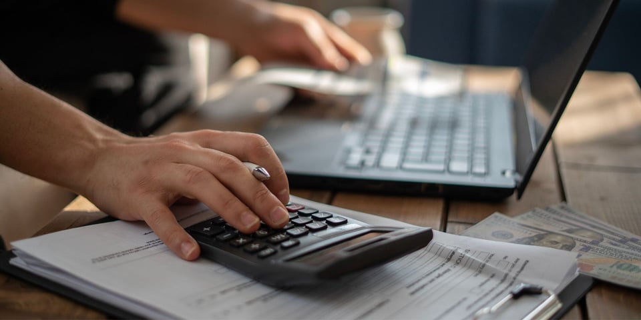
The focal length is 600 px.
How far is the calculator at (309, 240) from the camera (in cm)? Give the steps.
Edges: (223, 266), (428, 229)
True size ≈ 16.8 cm
Size in the image = sqrt((428 - 223)^2 + (266 - 229)^2) = 208 px
Depth = focal length * true size / size in the image = 600 * 16.8 / 208 = 48.5 cm
